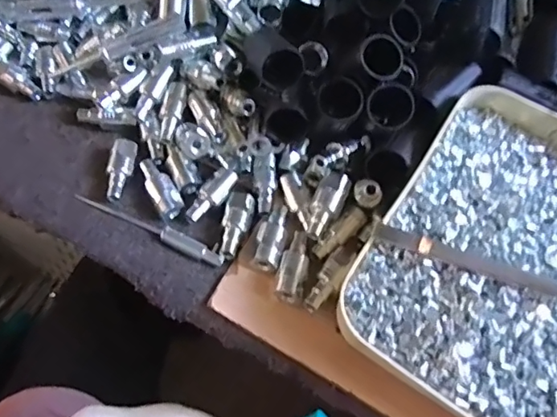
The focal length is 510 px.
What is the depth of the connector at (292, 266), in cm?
36.9
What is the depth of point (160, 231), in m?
0.39
